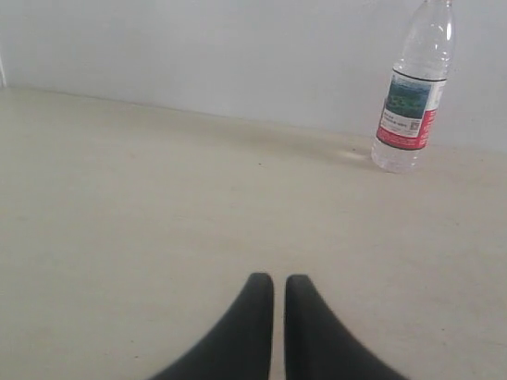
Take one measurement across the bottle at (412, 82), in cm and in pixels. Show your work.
True span ≈ 6.2 cm
Endpoints: (391, 77), (442, 91)
Span in pixels = √((442 - 391)² + (91 - 77)²) = 53 px
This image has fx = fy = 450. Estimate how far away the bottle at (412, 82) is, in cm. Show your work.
Depth = focal length · true span / span in pixels = 450 · 6.2 / 53 = 52.6 cm
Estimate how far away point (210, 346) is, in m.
0.08
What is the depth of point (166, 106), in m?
0.69
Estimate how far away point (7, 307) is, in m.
0.34
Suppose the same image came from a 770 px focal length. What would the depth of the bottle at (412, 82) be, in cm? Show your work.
Depth = focal length · true span / span in pixels = 770 · 6.2 / 53 = 90.1 cm
